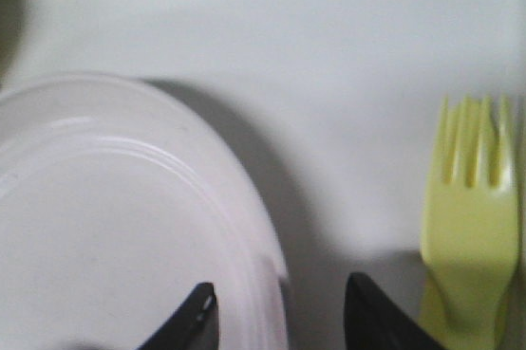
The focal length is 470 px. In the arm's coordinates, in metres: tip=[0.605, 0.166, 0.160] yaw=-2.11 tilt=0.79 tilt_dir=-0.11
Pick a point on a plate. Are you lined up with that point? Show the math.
Plate: at (115, 203)
Where the gripper would land if it went straight down: (327, 320)
Error right in the image ≈ -0.082 m
Error up in the image ≈ 0.047 m
Image right, in the arm's axes = (cos(yaw), sin(yaw)) = (cos(-2.11), sin(-2.11)) = (-0.513, -0.858)
Image up, in the arm's axes = (-sin(yaw), cos(yaw)) = (0.858, -0.513)
Move = error right × image right + error up × image up = -0.082 × (-0.513, -0.858) + 0.047 × (0.858, -0.513) = (0.082, 0.046) m
Goal = tip + move = (0.605, 0.166) + (0.082, 0.046) = (0.687, 0.212) m
Distance to move = √(0.082² + 0.046²) = 0.094 m
Lined up (within 0.02 m)? 0.094 ≥ 0.02, so no
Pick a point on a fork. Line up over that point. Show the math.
Fork: at (469, 241)
Where the gripper would land if it went straight down: (327, 320)
Error right in the image ≈ 0.043 m
Error up in the image ≈ 0.018 m
Image right, in the arm's axes = (cos(yaw), sin(yaw)) = (cos(-2.11), sin(-2.11)) = (-0.513, -0.858)
Image up, in the arm's axes = (-sin(yaw), cos(yaw)) = (0.858, -0.513)
Move = error right × image right + error up × image up = 0.043 × (-0.513, -0.858) + 0.018 × (0.858, -0.513) = (-0.007, -0.046) m
Goal = tip + move = (0.605, 0.166) + (-0.007, -0.046) = (0.598, 0.120) m
Distance to move = √((-0.007)² + (-0.046)²) = 0.047 m
Lined up already (within 0.02 m)? 0.047 ≥ 0.02, so no
